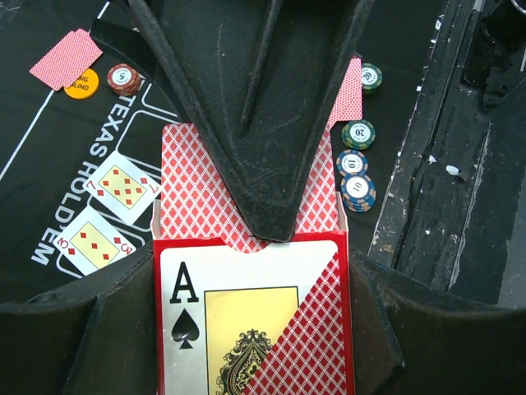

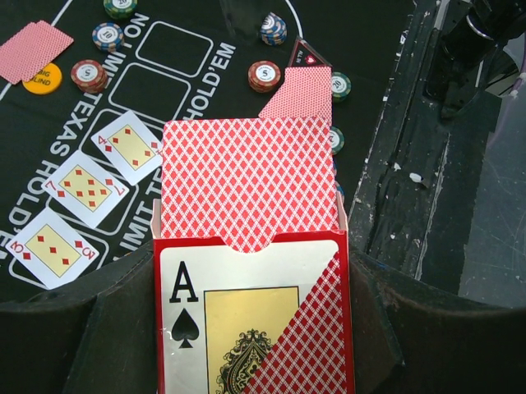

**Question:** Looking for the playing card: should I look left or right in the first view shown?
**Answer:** left

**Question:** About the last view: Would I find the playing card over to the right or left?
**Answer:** left

